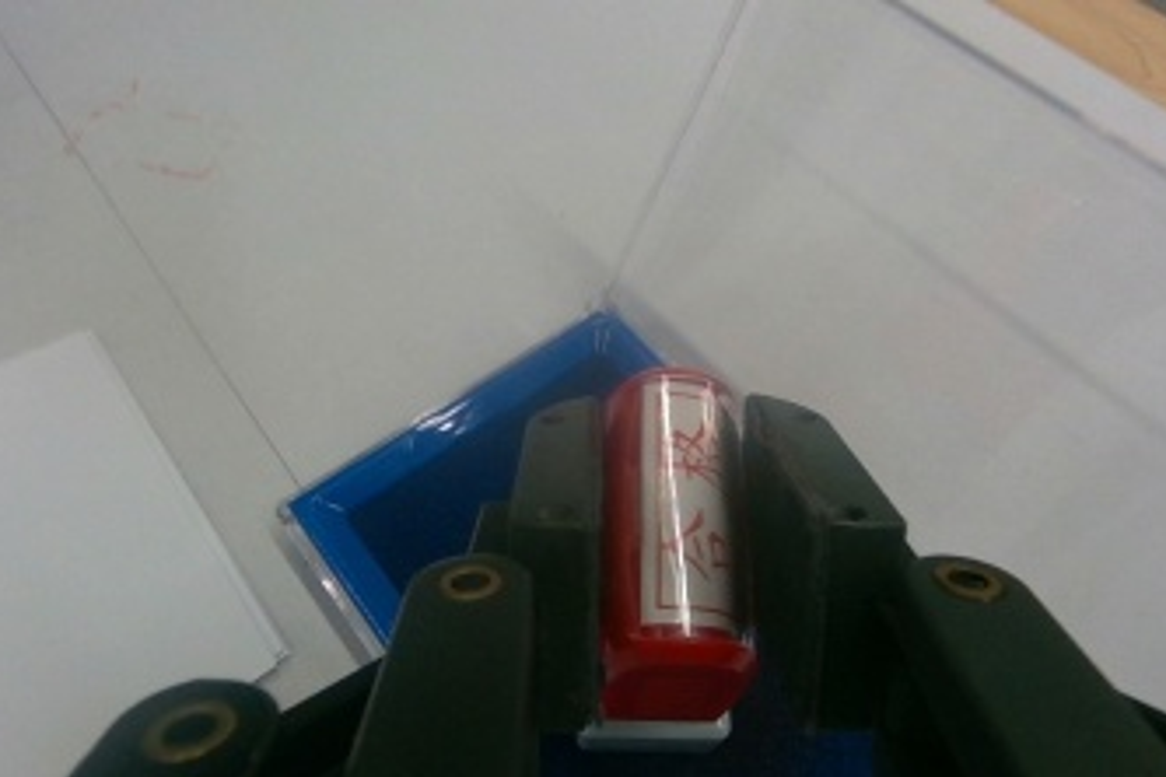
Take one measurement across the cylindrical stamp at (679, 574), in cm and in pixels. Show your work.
Physical size ≈ 4.5 cm
Endpoints: (679, 369), (679, 719)
Size in pixels = 719 − 369 = 350 px
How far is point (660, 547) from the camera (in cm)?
8.9
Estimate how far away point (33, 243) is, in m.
0.201
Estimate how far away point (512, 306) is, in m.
0.200
